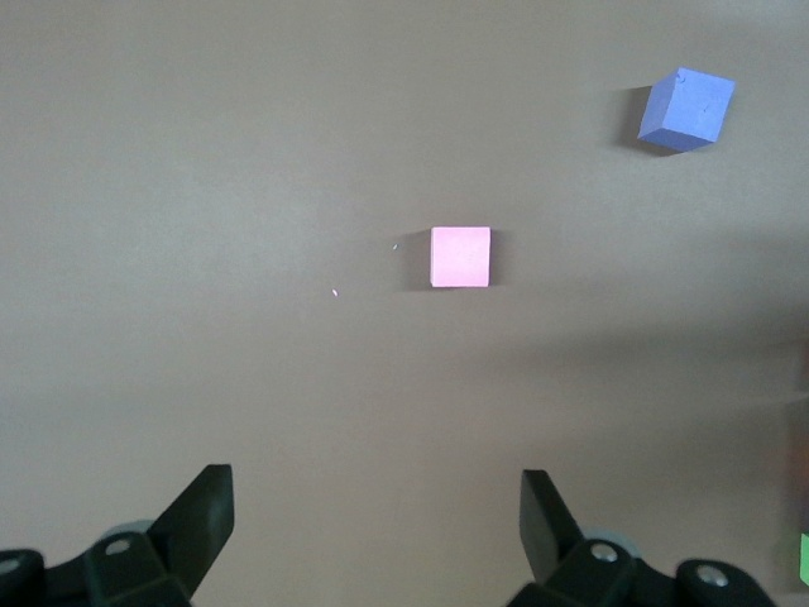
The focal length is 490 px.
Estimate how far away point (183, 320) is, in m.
0.590
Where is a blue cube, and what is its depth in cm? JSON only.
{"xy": [687, 106], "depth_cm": 49.8}
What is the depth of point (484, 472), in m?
0.611
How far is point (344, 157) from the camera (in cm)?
56.4
